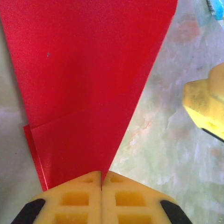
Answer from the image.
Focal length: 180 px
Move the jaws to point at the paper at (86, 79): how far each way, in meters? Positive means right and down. (-0.009, -0.040)
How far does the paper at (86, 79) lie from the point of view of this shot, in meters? 0.097
